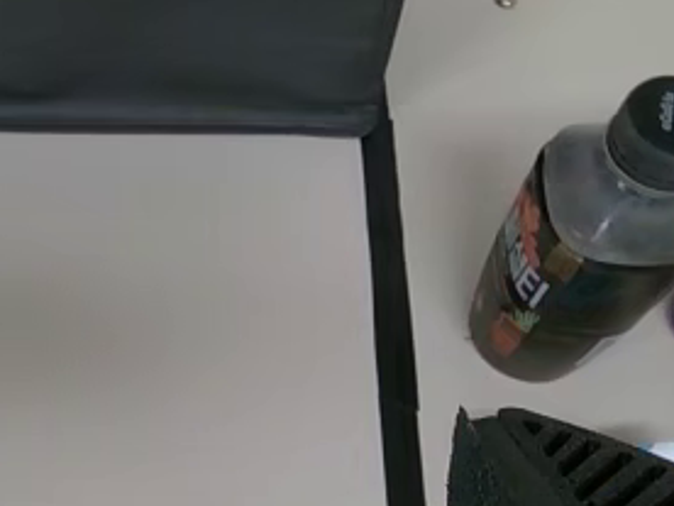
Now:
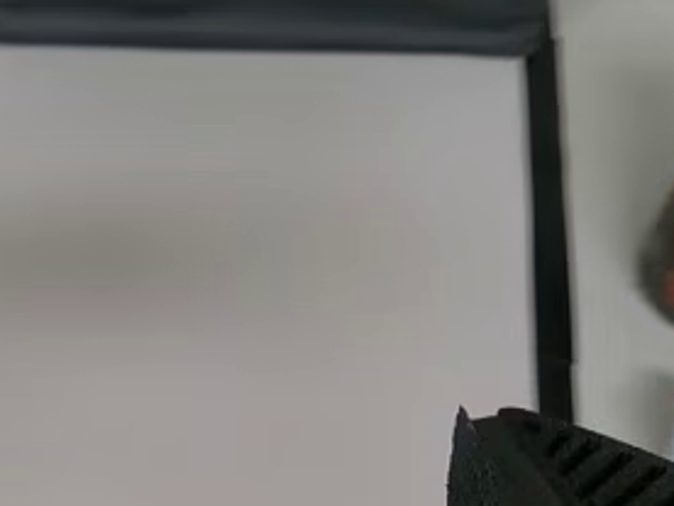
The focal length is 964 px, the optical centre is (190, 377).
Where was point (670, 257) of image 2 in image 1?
[493, 309]
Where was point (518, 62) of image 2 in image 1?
[356, 141]
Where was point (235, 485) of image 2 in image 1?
out of view
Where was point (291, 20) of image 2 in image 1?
[150, 104]
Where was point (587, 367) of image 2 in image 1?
[428, 412]
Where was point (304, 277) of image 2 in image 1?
[167, 338]
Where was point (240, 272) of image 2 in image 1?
[108, 335]
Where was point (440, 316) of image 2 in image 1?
[294, 370]
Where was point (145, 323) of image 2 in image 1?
[18, 385]
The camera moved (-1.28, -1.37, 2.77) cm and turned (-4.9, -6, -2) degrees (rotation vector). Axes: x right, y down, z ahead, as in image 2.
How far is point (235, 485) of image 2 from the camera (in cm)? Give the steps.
In image 1: out of view, so can't triangulate
Estimated depth ≈ 42.7 cm
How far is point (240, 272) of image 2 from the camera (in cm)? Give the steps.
In image 1: (108, 335)
Lens distortion: small
Without the rotation = (108, 335) rotated by (4.9, 6, 2) degrees = (212, 251)
Disparity in x = 212 - 240 = -28 px
Pixels from centre = 212 - 190 = 22 px
Depth = (focal length * move right - pixels from centre * move ahead) / disparity = (964 * (-1.28) - 22 * 2.77) / (-28) = (-1233.92 - 60.94) / (-28) = -1294.86 / (-28) = 46.2 cm
